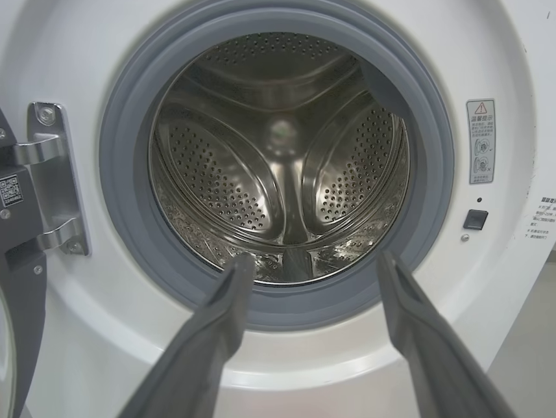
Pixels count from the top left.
| more remote of pixel (x=52, y=33) and pixel (x=83, y=402) | Pixel (x=83, y=402). |
| distant one of pixel (x=482, y=337), pixel (x=493, y=62) | Pixel (x=482, y=337). |
| lens-to-pixel (x=1, y=136) distance | 22.3 cm. |
| pixel (x=457, y=65) depth from viewpoint | 24.5 cm. |
| pixel (x=529, y=42) depth value | 22.3 cm. |
